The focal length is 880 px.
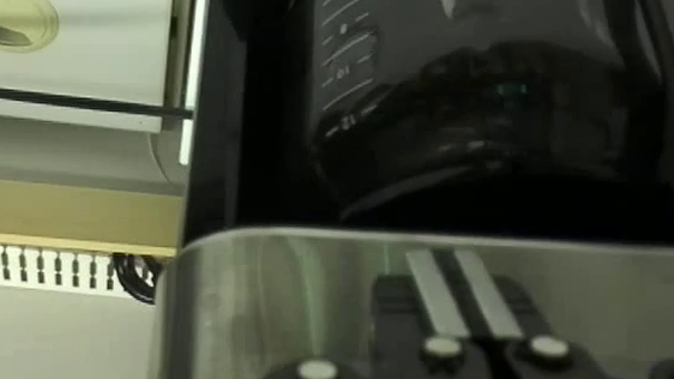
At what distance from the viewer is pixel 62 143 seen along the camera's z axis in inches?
28.01

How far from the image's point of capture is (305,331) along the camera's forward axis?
18.7cm

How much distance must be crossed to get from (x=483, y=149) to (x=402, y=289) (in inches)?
4.26

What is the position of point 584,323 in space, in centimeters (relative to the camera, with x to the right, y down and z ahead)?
(5.2, 2.8, 18.9)

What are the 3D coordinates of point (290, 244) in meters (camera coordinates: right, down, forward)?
(-0.011, 0.013, 0.202)

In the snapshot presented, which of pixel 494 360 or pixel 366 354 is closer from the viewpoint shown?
pixel 494 360

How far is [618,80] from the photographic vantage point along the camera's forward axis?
27.1 centimetres

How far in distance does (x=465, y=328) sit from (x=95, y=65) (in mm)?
577

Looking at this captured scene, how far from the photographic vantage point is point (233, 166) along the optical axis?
288 mm

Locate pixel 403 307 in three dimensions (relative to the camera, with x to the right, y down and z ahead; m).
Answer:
(0.012, 0.021, 0.157)

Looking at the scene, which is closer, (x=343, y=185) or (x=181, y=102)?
(x=343, y=185)

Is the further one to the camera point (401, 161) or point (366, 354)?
point (401, 161)

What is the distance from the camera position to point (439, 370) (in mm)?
126

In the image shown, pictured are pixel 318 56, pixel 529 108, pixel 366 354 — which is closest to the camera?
pixel 366 354

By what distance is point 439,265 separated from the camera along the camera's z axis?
0.165 m

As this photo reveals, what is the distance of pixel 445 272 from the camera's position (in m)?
0.162

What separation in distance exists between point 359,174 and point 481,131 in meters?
0.039

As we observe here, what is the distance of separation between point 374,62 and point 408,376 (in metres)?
0.173

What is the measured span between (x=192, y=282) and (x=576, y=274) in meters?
0.086

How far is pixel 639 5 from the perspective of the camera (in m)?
0.290

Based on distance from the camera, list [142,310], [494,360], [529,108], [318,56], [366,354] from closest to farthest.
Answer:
[494,360], [366,354], [529,108], [318,56], [142,310]

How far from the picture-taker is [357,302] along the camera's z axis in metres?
0.191
